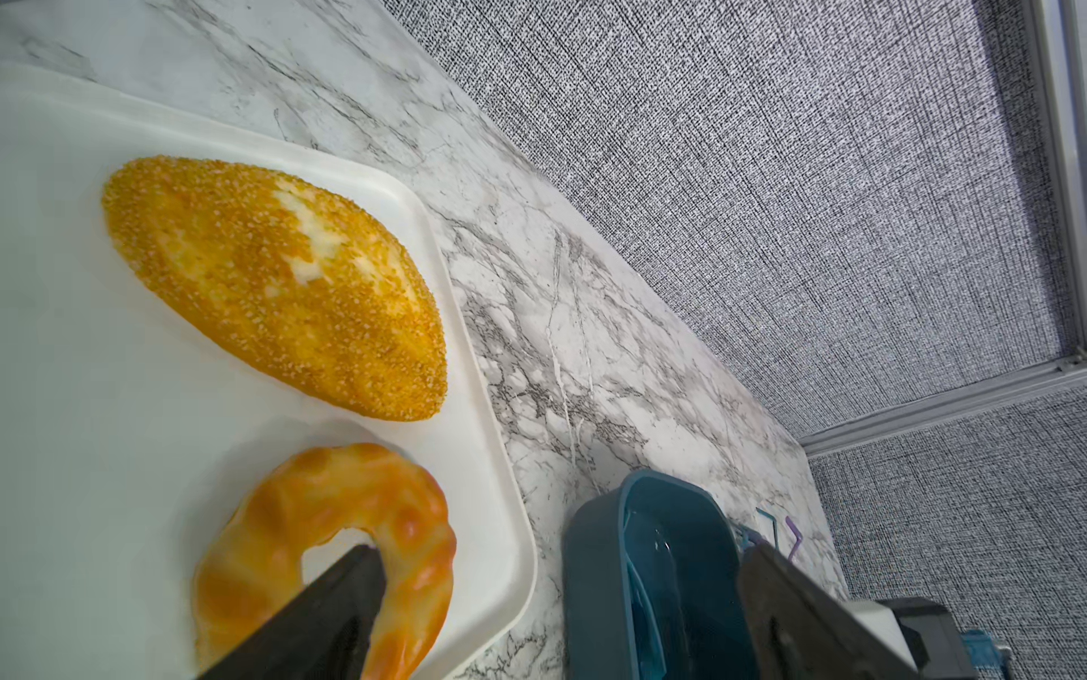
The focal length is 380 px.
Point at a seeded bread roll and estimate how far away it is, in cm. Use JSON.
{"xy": [266, 258], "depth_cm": 16.7}
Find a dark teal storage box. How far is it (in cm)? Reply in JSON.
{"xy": [651, 556], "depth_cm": 32.6}
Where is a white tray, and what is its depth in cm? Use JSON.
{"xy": [145, 428], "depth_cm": 15.4}
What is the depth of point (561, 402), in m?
0.34
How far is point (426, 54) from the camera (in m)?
0.43
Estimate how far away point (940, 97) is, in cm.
44.5
